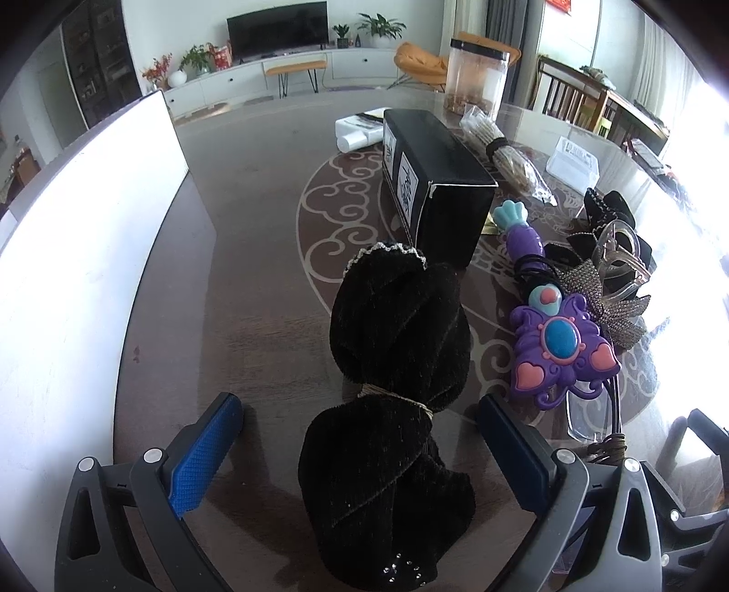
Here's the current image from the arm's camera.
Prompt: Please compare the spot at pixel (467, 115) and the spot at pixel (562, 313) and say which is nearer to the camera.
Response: spot at pixel (562, 313)

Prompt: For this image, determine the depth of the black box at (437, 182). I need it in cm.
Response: 10.2

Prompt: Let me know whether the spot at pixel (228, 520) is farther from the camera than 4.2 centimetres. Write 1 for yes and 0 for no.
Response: 1

